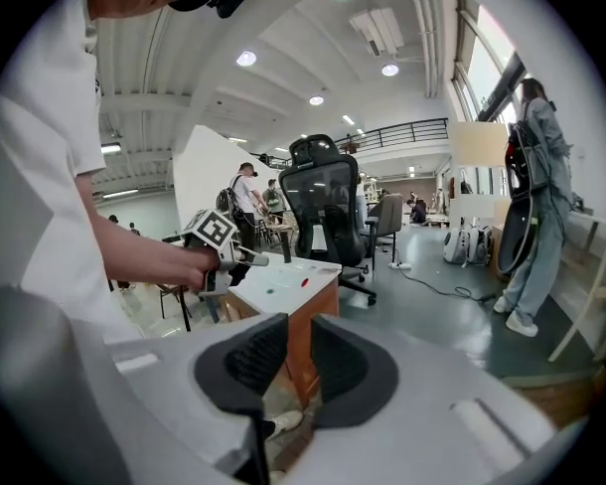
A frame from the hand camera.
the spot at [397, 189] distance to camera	529.8 cm
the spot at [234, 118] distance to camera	480.2 cm
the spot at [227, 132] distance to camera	497.0 cm
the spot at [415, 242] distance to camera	236.2 cm
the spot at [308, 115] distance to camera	513.6 cm
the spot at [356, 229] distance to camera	89.3 cm
